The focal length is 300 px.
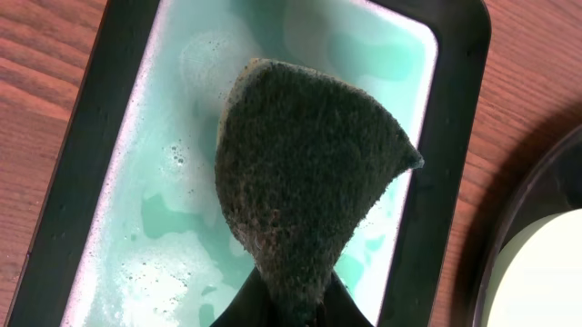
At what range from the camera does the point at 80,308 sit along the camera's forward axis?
14.8cm

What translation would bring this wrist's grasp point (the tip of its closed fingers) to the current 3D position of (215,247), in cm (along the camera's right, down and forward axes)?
(-4.3, 1.3, 7.0)

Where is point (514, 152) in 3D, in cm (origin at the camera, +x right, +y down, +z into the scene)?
(16.7, -0.9, 22.2)

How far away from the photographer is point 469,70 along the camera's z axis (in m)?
0.17

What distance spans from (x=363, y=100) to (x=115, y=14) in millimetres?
130

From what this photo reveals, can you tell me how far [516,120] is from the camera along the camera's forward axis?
0.22 m

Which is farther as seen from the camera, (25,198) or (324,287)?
(25,198)

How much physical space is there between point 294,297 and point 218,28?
0.499 feet

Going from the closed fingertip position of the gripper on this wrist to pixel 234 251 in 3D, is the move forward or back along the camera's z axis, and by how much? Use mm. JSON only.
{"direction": "forward", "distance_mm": 73}

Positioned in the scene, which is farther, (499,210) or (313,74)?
(499,210)

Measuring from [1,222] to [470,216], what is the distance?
28.1 cm

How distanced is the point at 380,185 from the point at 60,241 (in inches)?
5.52

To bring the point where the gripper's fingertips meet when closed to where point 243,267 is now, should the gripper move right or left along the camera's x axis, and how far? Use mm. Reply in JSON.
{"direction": "left", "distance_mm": 28}

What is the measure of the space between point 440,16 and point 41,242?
0.785ft

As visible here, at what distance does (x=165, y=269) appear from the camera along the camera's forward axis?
15.9cm

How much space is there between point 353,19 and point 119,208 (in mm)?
175

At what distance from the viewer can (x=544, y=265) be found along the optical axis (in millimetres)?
217

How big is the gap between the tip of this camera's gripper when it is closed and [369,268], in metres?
0.11

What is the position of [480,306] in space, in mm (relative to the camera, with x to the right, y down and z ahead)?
(121, 93, 189)

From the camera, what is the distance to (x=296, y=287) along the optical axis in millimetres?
68

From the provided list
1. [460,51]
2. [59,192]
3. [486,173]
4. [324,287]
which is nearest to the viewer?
[324,287]

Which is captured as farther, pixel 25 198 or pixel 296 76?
pixel 25 198

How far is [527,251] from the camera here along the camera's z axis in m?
0.20

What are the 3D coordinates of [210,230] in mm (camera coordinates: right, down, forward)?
(-46, 37, 165)

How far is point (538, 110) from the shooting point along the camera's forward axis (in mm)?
227

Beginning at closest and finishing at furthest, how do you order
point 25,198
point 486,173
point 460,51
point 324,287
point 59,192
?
point 324,287 < point 59,192 < point 25,198 < point 460,51 < point 486,173

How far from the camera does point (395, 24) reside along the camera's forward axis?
7.50 inches
